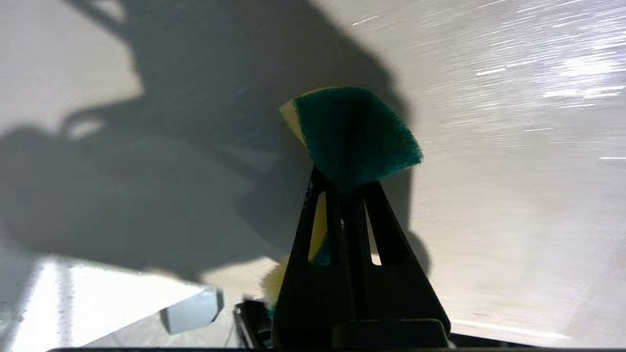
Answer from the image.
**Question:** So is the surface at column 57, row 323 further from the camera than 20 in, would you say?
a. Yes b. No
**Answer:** b

